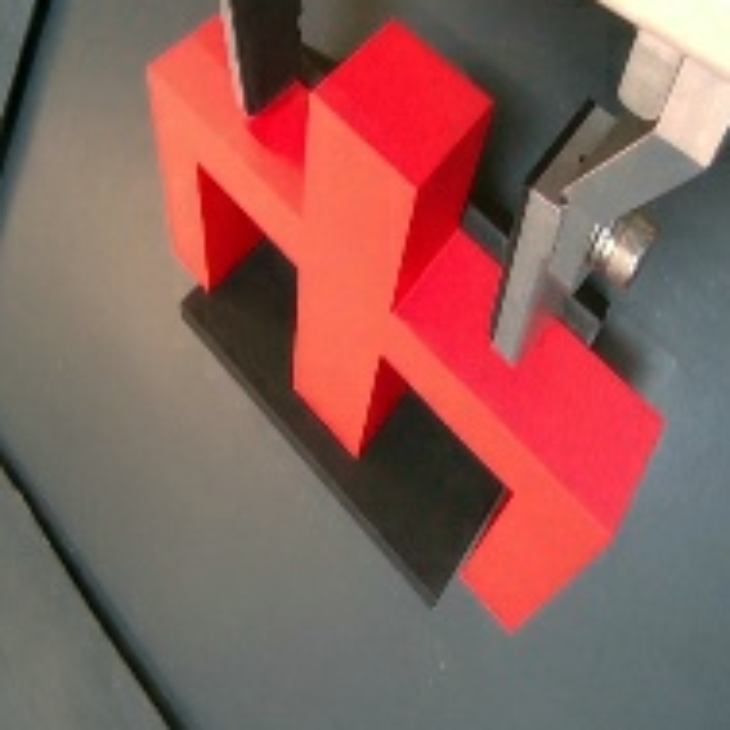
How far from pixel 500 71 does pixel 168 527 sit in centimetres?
21.0

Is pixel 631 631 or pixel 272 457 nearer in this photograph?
pixel 631 631

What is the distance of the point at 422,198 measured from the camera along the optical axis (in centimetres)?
12.6

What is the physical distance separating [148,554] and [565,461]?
0.725 ft

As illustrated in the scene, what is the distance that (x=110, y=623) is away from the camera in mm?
310

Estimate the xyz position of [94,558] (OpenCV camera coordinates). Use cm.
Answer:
(-13.9, 7.4, 30.9)

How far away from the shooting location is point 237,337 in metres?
0.22

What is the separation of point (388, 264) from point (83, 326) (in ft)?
0.70

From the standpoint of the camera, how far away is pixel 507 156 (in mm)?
204

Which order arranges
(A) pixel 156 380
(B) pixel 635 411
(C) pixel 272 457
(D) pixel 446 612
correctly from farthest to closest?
(A) pixel 156 380 → (C) pixel 272 457 → (D) pixel 446 612 → (B) pixel 635 411

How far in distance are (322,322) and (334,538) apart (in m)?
0.10

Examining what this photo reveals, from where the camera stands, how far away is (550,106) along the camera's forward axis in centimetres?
19.7

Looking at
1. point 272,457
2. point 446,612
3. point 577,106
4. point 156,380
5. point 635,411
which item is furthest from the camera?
point 156,380

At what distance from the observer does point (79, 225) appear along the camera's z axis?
28.8 centimetres

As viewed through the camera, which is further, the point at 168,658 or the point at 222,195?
the point at 168,658

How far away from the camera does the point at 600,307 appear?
0.548ft

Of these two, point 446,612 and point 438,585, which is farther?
point 446,612

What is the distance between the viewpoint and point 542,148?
0.20 metres

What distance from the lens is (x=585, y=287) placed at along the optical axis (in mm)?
177

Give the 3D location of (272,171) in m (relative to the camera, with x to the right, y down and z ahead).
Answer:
(-0.025, -0.040, 0.162)

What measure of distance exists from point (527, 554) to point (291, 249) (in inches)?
3.49

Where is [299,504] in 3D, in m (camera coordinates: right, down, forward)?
(-0.028, 0.043, 0.254)

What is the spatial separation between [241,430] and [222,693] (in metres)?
0.10
